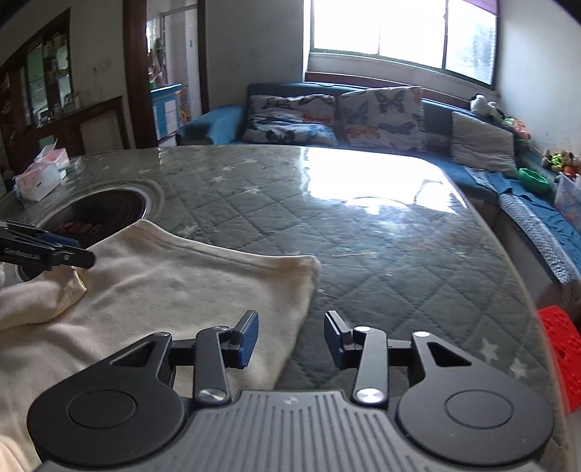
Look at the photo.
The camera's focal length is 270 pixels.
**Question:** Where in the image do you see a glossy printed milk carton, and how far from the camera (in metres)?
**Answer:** I can't find the glossy printed milk carton in this picture.

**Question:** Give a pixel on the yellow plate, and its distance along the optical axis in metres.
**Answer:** This photo doesn't show any yellow plate.

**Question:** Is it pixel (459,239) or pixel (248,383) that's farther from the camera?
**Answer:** Pixel (459,239)

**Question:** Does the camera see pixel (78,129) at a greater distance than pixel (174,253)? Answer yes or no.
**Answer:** Yes

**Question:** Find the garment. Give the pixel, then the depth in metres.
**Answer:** (174,291), 0.211 m

